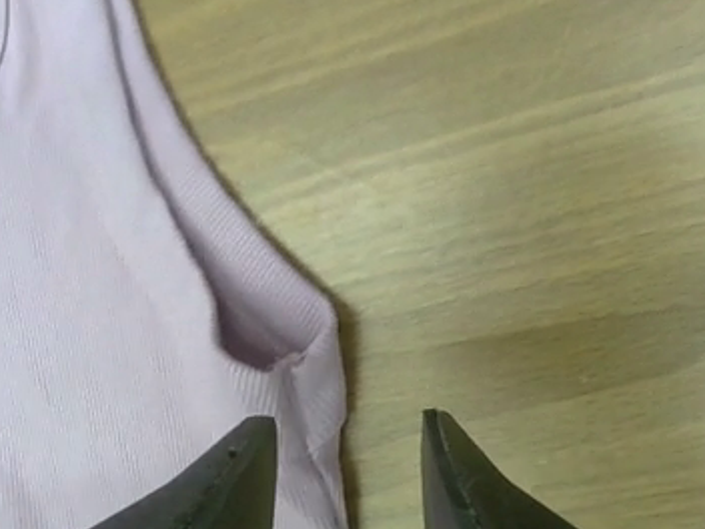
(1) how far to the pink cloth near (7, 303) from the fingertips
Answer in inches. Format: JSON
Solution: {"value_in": 6.1}
